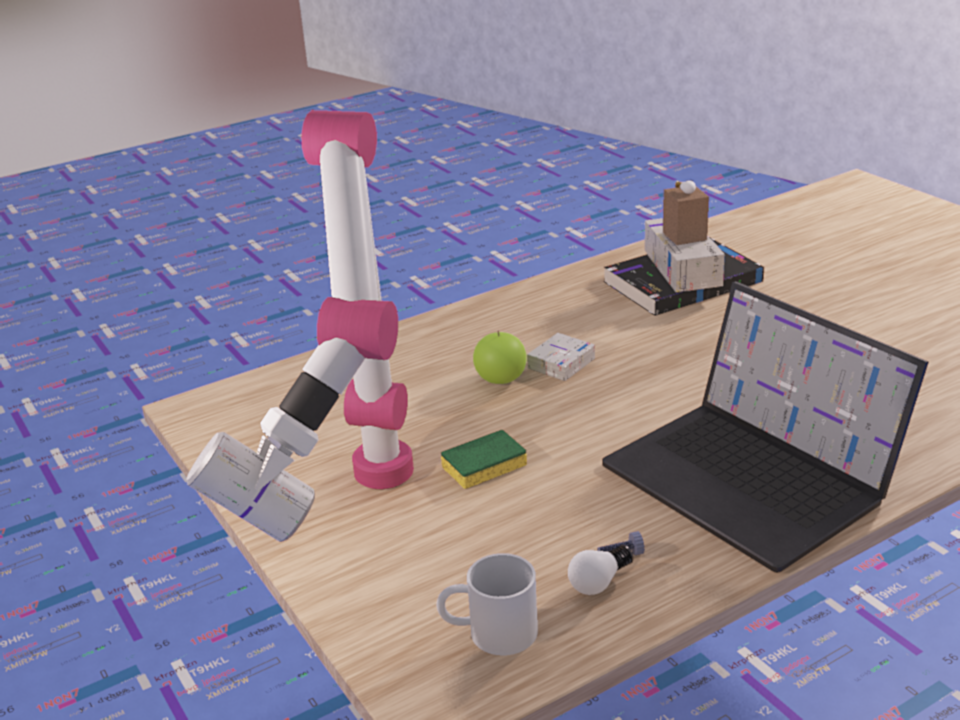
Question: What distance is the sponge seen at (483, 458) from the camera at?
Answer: 1.62 m.

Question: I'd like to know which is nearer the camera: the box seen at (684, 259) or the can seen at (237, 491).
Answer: The can.

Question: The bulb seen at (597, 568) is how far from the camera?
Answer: 1.37 m.

